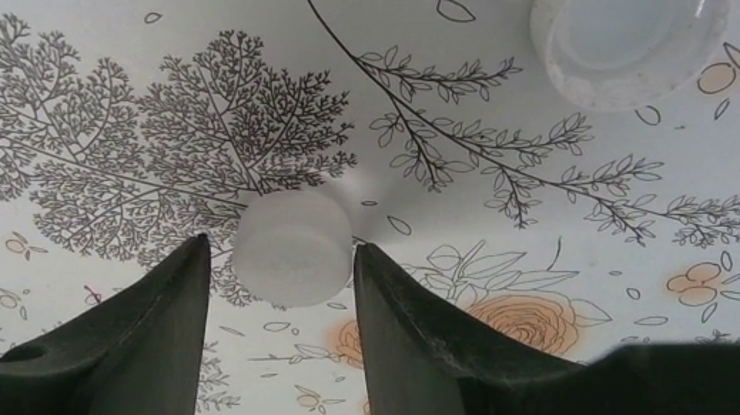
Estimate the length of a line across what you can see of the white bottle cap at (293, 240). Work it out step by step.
True size ≈ 3.2 cm
Opposite edges: (293, 190), (293, 307)
Size in pixels = 307 - 190 = 117 px
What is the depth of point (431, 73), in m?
0.123
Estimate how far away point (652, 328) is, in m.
0.168
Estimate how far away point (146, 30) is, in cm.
12.2
